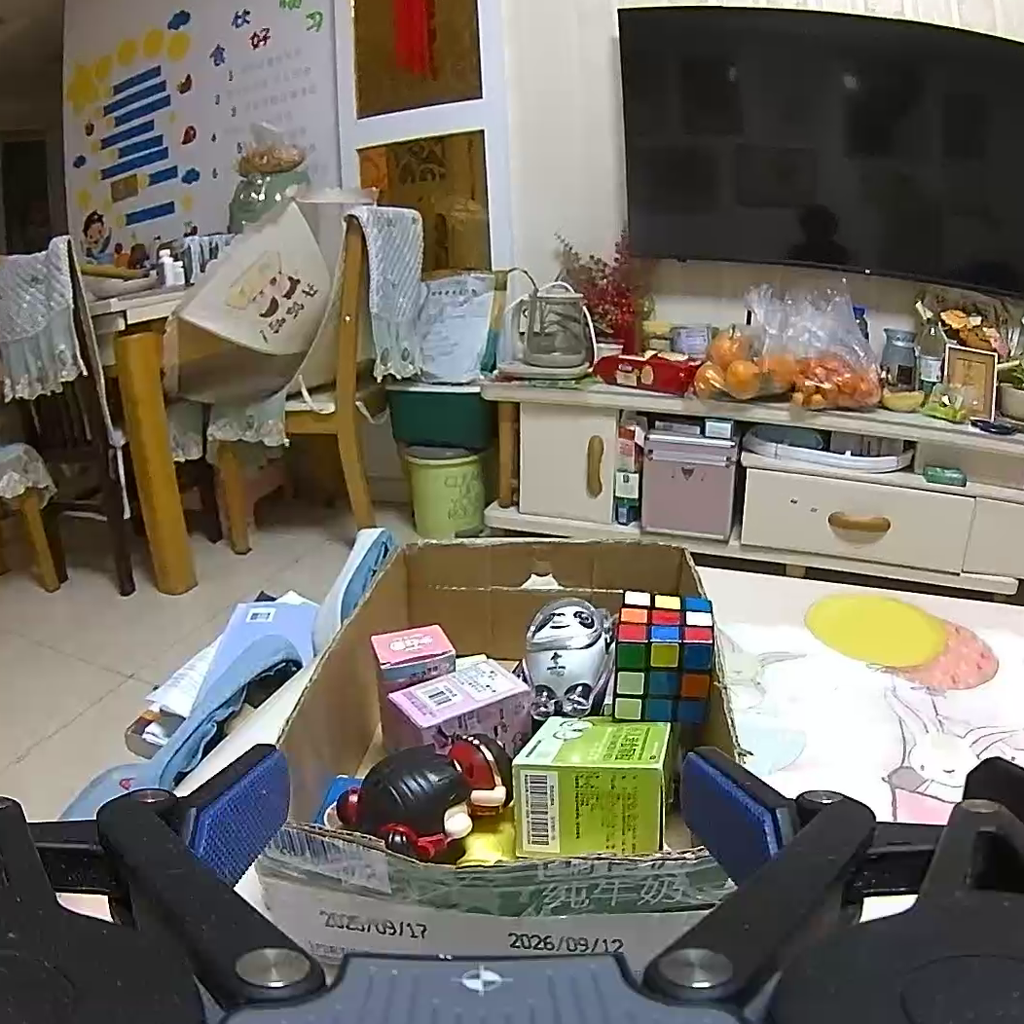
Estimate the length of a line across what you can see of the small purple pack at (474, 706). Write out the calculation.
Real size ≈ 7.5 cm
Edge pixels: (389, 702), (528, 709)
Size in the image = √((528 - 389)² + (709 - 702)²) = 139 px
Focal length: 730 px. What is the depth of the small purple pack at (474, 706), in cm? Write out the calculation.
Distance from the camera = focal length · real size / size in the image = 730 · 7.5 / 139 = 39.4 cm
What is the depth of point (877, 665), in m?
0.521
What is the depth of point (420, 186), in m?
1.772
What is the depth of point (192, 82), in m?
1.841
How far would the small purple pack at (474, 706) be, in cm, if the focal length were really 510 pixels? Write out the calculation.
Distance from the camera = focal length · real size / size in the image = 510 · 7.5 / 139 = 27.5 cm
